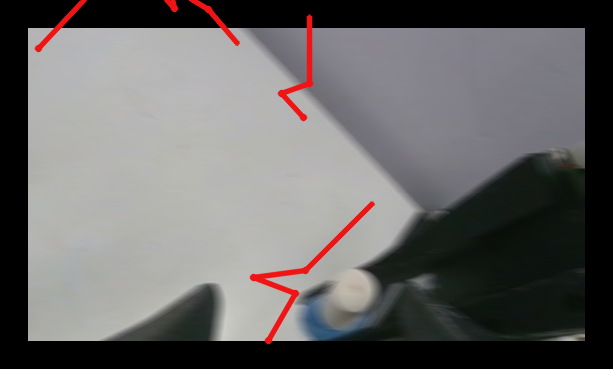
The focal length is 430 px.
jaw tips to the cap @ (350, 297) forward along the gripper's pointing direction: 1.6 cm
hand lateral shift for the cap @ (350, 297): right by 1.7 cm
